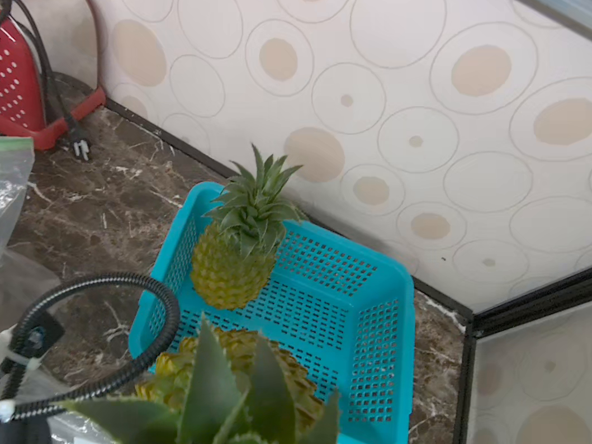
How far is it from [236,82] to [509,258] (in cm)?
50.9

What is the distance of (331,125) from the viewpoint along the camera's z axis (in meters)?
0.61

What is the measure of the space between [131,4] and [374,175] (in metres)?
0.45

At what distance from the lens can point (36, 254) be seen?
48.4cm

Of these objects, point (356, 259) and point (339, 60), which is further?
point (356, 259)

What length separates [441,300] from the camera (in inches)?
30.13

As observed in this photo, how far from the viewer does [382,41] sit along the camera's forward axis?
507mm

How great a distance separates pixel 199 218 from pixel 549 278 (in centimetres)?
55.9

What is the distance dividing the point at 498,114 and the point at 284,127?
28.6 cm

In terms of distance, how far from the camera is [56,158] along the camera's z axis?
0.57 m

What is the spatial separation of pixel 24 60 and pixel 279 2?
0.35 m

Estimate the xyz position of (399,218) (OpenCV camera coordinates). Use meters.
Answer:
(0.168, -0.003, 0.688)

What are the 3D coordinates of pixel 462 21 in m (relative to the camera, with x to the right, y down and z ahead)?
(0.173, -0.201, 0.471)

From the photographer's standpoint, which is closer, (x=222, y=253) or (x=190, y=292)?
(x=222, y=253)

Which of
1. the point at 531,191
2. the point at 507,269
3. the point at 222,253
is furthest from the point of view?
the point at 507,269

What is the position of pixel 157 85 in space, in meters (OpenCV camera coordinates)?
(-0.250, -0.226, 0.654)

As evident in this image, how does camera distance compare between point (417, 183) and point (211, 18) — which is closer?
point (211, 18)

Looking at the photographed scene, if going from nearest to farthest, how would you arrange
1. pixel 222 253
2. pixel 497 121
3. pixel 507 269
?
1. pixel 222 253
2. pixel 497 121
3. pixel 507 269

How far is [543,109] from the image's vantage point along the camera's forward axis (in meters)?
0.51

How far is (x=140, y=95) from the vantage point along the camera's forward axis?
0.68 meters

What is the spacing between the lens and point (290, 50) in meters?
0.55

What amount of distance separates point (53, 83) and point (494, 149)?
0.61 meters

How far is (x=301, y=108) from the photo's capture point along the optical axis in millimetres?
605
